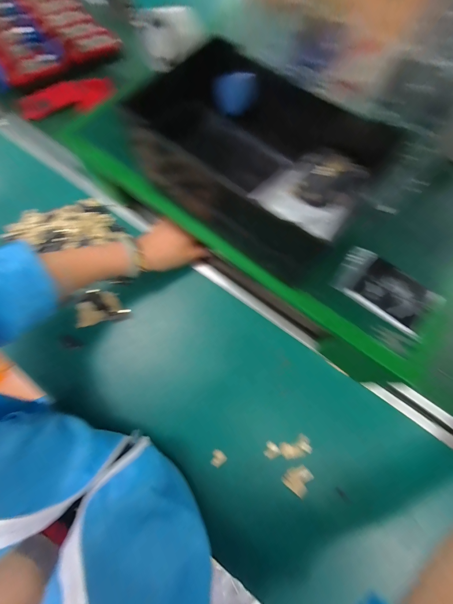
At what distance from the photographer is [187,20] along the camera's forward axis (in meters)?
0.344

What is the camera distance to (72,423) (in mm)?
275

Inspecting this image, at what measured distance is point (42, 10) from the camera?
22.76 inches

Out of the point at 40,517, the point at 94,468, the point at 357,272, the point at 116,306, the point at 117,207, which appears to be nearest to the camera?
the point at 40,517

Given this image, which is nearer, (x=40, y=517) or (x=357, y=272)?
(x=40, y=517)

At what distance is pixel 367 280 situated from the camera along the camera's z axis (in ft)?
1.025

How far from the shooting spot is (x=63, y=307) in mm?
405

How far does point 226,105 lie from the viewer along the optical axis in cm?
29.9

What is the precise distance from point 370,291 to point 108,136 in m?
0.470

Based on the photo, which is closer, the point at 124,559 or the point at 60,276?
the point at 124,559

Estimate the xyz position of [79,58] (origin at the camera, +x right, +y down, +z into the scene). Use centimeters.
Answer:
(-34.0, -56.7, 57.1)

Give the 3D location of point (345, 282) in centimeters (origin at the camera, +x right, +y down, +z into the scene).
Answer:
(15.2, -2.4, 31.3)

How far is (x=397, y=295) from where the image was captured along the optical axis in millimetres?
307

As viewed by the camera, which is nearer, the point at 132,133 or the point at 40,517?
the point at 40,517

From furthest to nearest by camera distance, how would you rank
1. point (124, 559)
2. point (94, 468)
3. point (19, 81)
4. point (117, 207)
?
point (19, 81) → point (117, 207) → point (94, 468) → point (124, 559)

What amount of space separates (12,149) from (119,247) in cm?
60.2

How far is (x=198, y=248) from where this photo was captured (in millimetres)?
401

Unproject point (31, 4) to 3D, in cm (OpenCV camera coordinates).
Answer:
(-46.1, -70.2, 58.1)

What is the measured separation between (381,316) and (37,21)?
98.0cm

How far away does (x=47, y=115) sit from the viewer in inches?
21.18

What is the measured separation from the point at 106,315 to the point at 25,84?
1.898ft

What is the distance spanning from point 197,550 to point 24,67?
914 mm

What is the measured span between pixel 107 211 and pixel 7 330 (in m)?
0.262
